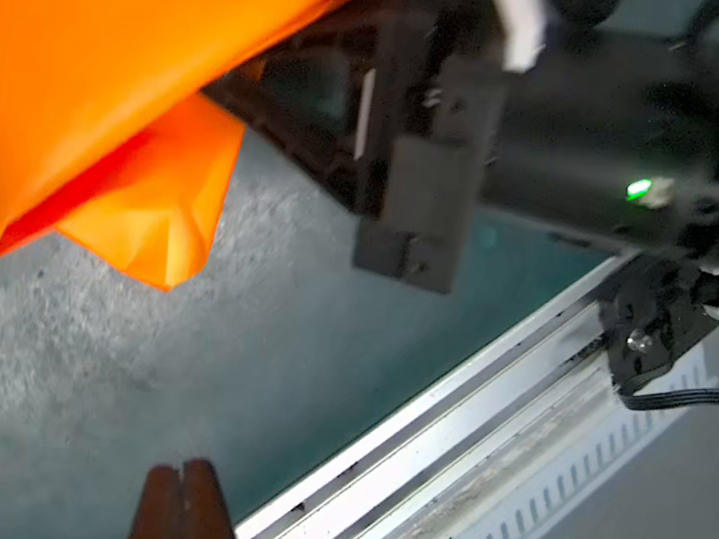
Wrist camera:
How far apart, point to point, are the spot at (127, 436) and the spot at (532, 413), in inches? 9.2 inches
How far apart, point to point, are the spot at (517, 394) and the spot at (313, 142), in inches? 8.8 inches
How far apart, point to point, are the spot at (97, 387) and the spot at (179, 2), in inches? 6.4 inches
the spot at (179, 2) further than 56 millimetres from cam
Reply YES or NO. YES
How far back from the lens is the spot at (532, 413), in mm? 392 millimetres
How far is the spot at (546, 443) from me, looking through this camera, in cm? 40.5 centimetres
